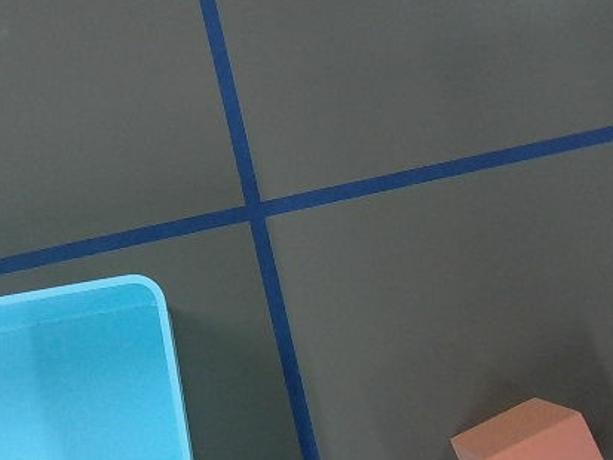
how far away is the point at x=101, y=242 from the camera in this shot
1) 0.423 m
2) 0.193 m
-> 1
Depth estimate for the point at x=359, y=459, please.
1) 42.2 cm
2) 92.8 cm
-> 1
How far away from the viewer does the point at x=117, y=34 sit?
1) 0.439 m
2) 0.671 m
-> 1
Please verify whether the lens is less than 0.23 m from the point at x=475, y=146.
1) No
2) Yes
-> 1
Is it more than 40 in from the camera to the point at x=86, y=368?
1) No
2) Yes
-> 1
